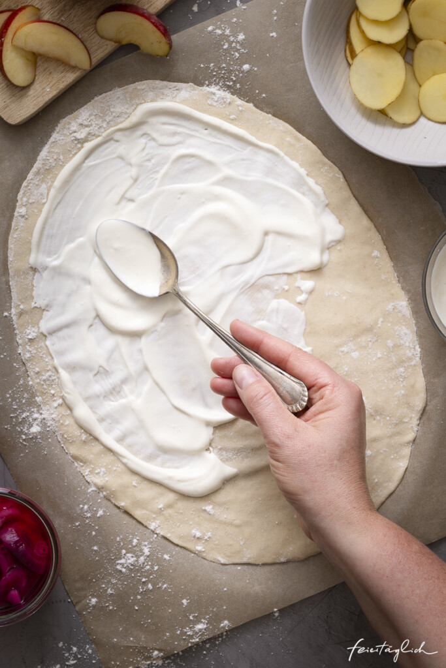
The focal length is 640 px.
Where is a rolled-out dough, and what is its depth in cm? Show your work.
Pixel: (334, 335)
Opposite edges: (127, 88), (317, 549)
Size in pixels = sqrt((317 - 127)**2 + (549 - 88)**2) = 499 px
Physical size ~ 40.0 cm
Depth = focal length * physical size / size in pixels = 640 * 40.0 / 499 = 51.3 cm
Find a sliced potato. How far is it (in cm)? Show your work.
Pixel: (377, 75)
Opposite edges: (370, 108), (384, 45)
Size in pixels = sqrt((384 - 370)**2 + (108 - 45)**2) = 65 px
Physical size ~ 4.9 cm
Depth = focal length * physical size / size in pixels = 640 * 4.9 / 65 = 48.2 cm
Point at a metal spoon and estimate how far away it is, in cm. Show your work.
Pixel: (170, 284)
Opposite edges: (100, 226), (304, 404)
Size in pixels = sqrt((304 - 100)**2 + (404 - 226)**2) = 271 px
Physical size ~ 21.0 cm
Depth = focal length * physical size / size in pixels = 640 * 21.0 / 271 = 49.6 cm
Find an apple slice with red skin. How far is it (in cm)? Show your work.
Pixel: (53, 43)
Opposite edges: (17, 29), (91, 59)
Size in pixels = sqrt((91 - 17)**2 + (59 - 29)**2) = 80 px
Physical size ~ 6.1 cm
Depth = focal length * physical size / size in pixels = 640 * 6.1 / 80 = 48.8 cm
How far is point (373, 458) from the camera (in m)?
0.51
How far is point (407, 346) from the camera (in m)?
0.51
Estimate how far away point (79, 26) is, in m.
0.50
